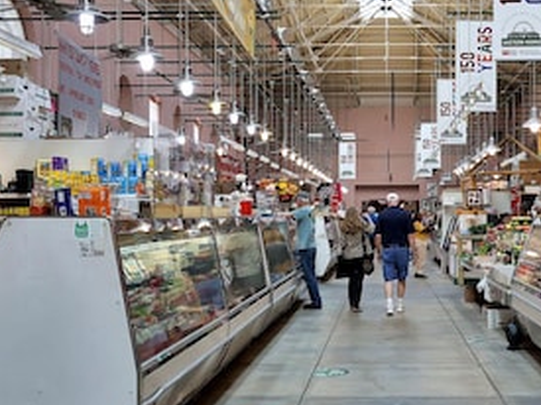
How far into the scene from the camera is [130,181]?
828cm

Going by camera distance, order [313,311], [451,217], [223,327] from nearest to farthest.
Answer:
[223,327] < [313,311] < [451,217]

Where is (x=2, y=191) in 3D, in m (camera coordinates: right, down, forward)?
(-2.45, -0.09, 8.06)

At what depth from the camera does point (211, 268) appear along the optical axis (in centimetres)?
704

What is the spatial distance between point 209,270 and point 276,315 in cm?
335

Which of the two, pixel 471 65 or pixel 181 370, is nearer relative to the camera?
pixel 181 370

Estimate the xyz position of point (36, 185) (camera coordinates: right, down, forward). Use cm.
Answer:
(-208, -14, 777)

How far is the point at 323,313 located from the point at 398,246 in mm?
1516

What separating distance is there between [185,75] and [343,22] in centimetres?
2012

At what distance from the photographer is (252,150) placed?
91.0ft

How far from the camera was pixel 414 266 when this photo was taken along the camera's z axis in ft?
70.1

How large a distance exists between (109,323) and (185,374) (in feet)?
3.30

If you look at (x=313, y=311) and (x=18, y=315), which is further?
(x=313, y=311)

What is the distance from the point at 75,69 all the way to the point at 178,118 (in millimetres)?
19353

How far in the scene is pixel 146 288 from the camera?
526cm

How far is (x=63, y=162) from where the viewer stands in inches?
327

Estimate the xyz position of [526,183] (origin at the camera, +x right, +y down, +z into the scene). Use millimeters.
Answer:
(5289, -399, 16432)

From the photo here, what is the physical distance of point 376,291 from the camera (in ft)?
52.0

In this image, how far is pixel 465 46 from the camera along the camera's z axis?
1447cm

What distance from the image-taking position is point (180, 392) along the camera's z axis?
5433 millimetres

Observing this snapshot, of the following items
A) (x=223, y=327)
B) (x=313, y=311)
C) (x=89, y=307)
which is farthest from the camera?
(x=313, y=311)

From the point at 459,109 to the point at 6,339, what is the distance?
14701mm

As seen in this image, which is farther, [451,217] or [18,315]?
[451,217]
